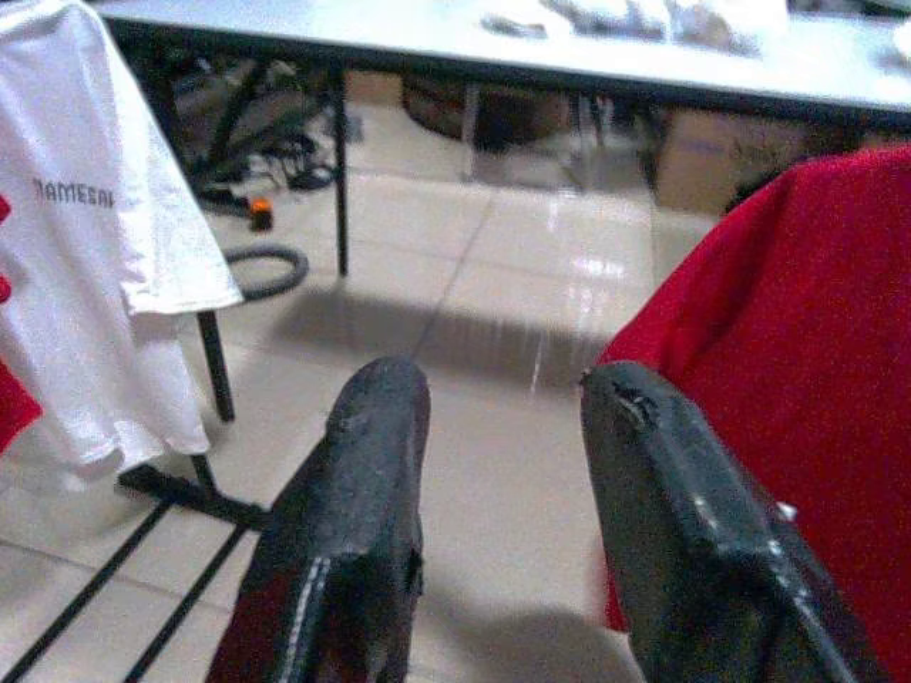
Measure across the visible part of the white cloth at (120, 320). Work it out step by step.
True size ~ 41.6 cm
Edges: (120, 59), (120, 468)
Apparent size = 468 - 59 = 409 px
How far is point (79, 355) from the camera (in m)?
0.56
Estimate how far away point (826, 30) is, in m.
0.86
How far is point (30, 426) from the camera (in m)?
0.56
